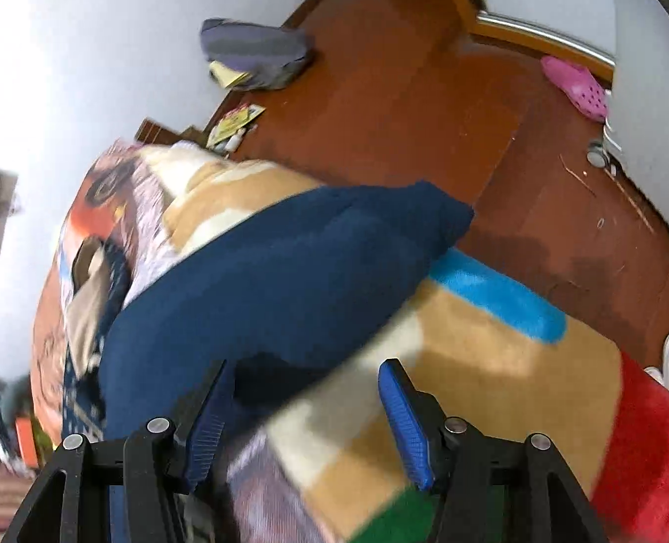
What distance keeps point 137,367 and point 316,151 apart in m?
0.91

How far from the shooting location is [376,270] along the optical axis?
0.455ft

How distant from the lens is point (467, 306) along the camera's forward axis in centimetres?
14.1

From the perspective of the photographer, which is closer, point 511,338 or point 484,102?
point 511,338

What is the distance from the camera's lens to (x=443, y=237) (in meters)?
0.15

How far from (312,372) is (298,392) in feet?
0.04

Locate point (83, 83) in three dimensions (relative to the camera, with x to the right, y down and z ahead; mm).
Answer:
(-981, -807, 743)

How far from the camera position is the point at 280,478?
4.17 inches

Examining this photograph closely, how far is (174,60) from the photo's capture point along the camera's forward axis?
3.184ft

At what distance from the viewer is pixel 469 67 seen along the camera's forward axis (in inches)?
27.01

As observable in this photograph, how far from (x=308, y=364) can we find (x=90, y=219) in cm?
59.6

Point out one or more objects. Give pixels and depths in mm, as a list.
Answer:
- colourful blanket [485,359]: 122 mm

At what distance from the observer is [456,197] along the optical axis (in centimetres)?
66.5

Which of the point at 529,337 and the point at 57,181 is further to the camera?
the point at 57,181

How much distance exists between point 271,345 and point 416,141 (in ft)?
2.52

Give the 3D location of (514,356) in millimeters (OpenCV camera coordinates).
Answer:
(85, 38, 121)

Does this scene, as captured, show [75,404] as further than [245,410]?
Yes

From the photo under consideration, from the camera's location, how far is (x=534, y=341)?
0.409ft
